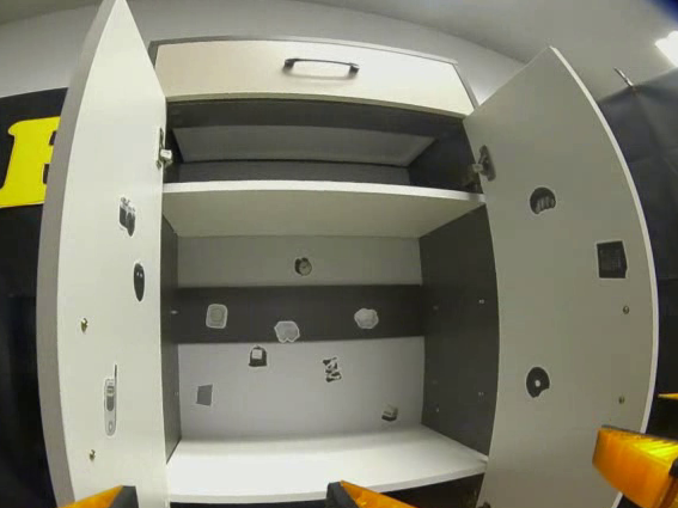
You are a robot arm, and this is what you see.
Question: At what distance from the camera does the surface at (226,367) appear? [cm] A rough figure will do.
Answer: 65 centimeters

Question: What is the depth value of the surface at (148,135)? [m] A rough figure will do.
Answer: 0.39 meters

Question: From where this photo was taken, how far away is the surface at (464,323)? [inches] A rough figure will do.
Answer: 25 inches

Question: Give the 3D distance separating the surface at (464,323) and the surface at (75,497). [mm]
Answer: 610 millimeters

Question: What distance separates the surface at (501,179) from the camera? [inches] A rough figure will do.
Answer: 21 inches

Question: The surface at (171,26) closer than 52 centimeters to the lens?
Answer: no

